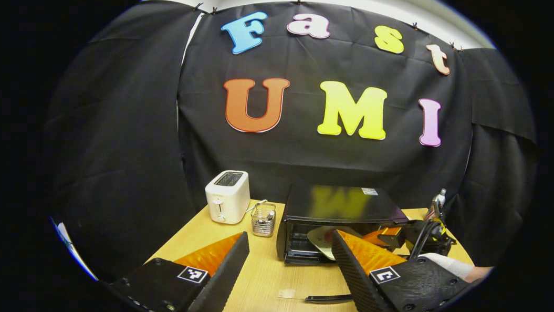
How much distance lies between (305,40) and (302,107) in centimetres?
41.8

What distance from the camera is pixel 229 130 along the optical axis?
0.738 metres

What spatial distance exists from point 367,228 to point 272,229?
0.304 metres

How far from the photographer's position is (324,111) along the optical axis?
685 millimetres

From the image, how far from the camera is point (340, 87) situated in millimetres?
656

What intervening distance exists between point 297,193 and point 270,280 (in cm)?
28.3

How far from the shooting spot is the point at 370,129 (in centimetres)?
66.2

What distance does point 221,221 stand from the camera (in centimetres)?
52.3

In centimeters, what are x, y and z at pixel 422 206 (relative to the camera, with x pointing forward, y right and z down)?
(64.5, 82.5, 31.5)

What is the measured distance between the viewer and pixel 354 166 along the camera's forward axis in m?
0.692

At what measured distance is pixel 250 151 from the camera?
0.748m

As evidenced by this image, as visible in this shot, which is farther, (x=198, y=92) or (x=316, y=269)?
(x=198, y=92)

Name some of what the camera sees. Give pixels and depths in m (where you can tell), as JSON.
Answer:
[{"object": "sleeve", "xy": [451, 266]}, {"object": "small wire basket", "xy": [265, 219]}, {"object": "black electric oven", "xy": [339, 210], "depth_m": 0.351}, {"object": "white toaster", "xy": [227, 195], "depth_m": 0.495}, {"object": "door handle", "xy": [327, 298]}]

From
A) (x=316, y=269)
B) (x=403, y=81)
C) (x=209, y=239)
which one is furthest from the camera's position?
(x=403, y=81)

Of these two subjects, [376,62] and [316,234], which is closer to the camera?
[316,234]

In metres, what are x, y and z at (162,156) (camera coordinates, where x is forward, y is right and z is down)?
(0.642, -0.530, -0.006)

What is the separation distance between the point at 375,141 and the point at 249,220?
0.648m

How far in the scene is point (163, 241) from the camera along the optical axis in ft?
1.973
